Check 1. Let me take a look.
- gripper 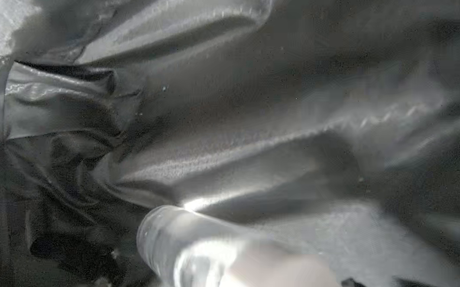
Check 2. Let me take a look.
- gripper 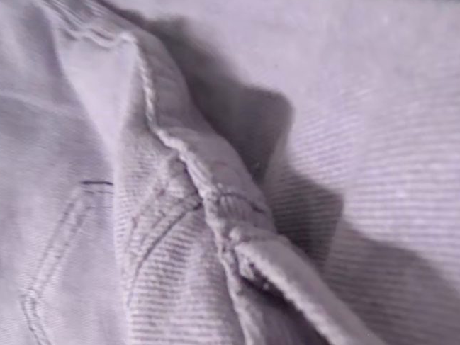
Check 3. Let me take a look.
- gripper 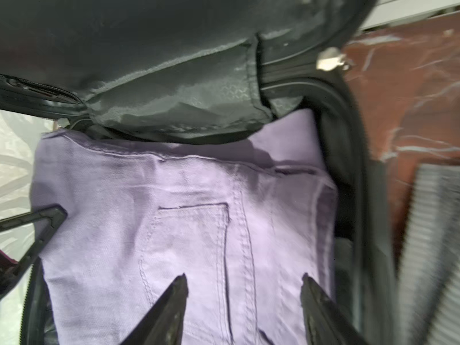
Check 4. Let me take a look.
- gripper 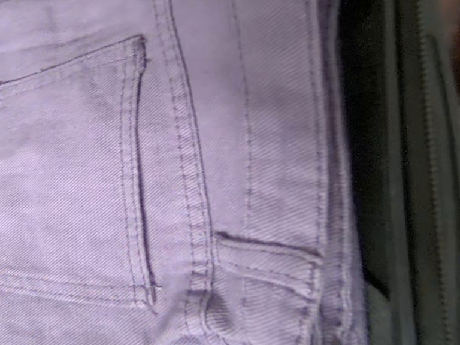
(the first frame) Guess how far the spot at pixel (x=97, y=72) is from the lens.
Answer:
about 22.9 cm
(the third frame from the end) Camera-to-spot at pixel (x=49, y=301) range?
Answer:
about 18.3 cm
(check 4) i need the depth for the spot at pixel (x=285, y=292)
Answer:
about 15.9 cm
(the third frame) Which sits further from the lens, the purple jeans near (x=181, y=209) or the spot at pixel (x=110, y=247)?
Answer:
the spot at pixel (x=110, y=247)
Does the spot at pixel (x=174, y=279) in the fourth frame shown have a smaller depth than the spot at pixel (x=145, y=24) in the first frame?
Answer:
no
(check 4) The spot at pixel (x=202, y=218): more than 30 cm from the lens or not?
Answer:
no
